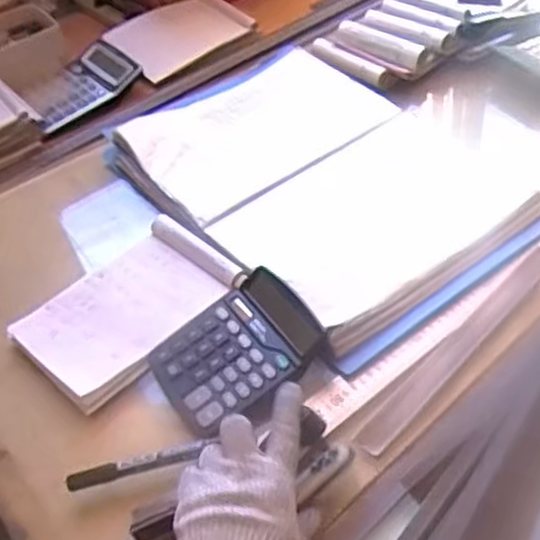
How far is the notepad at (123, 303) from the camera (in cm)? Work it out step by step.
Opposite edges: (44, 375), (207, 244)
True size: about 20.9 cm
Size in the image = sqrt((207 - 44)^2 + (375 - 244)^2) = 209 px
Focal length: about 710 px
Distance = focal length * true size / size in the image = 710 * 20.9 / 209 = 71.0 cm
